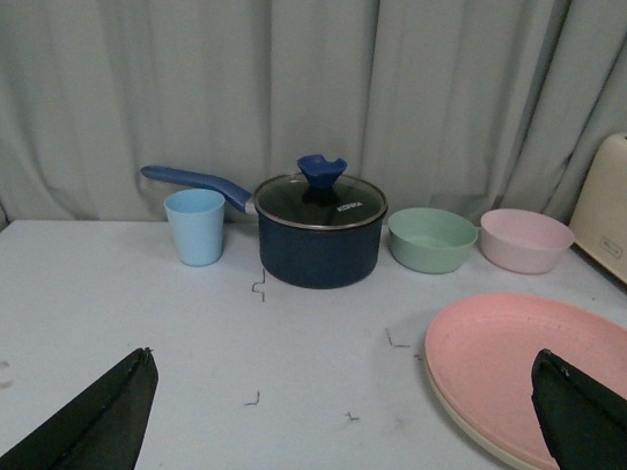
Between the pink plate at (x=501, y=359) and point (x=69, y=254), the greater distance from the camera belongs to point (x=69, y=254).
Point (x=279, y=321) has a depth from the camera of 20 inches.
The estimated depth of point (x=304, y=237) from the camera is 21 inches.
